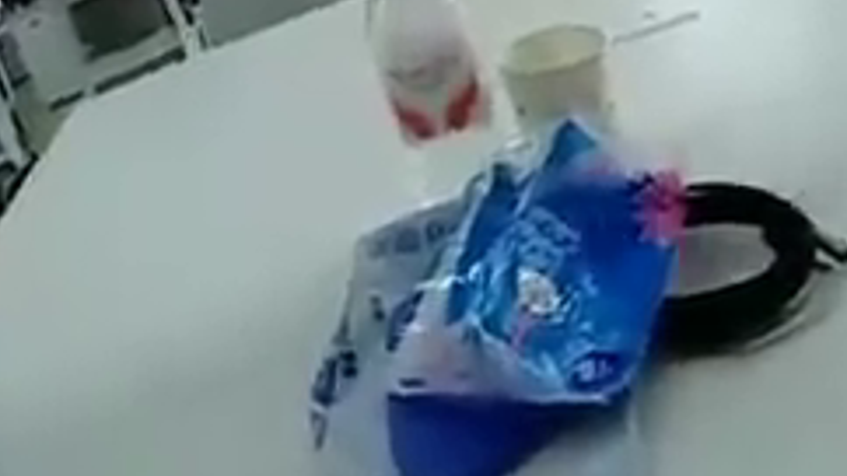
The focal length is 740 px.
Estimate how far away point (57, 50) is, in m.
4.34
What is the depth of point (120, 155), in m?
0.73
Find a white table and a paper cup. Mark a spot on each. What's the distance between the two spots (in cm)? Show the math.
White table: at (162, 288), depth: about 44.2 cm
Paper cup: at (554, 71), depth: about 38.7 cm
Offset in the image plane: about 28.5 cm
Depth offset = 44.2 - 38.7 = 5.5 cm
Total distance = sqrt(offset in the image plane^2 + depth offset^2) = sqrt(28.5^2 + 5.5^2) = 29.0 cm
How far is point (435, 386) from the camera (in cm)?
27.5
